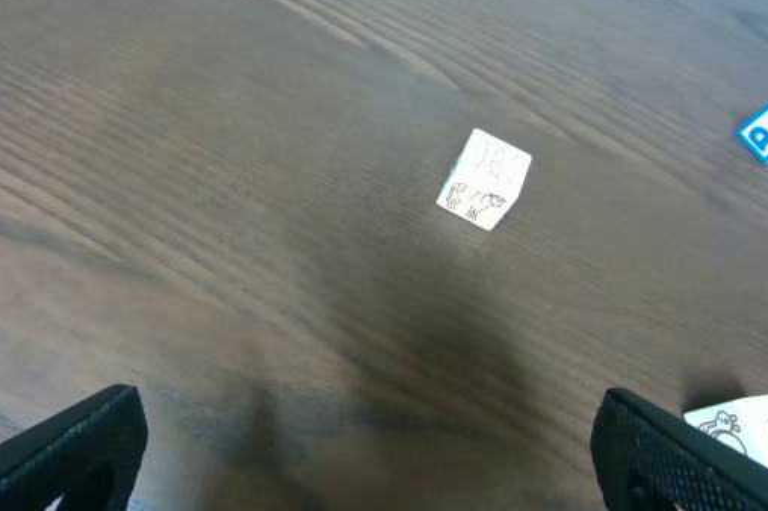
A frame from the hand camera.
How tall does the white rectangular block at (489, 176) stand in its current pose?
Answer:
1.2 inches
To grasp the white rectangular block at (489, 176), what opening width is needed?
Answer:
1.2 inches
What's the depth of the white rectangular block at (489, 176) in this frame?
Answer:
8.6 inches
